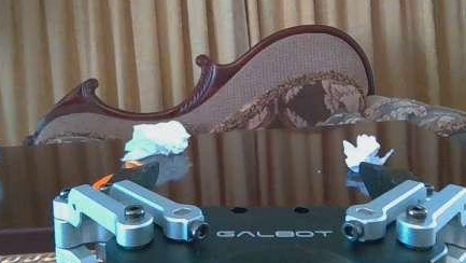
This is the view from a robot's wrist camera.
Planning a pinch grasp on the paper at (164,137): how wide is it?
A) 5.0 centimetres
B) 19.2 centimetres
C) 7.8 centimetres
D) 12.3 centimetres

A

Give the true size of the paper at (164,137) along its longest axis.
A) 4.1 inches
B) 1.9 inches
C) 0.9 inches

A

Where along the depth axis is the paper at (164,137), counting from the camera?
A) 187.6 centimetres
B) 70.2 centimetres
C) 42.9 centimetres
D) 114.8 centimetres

B

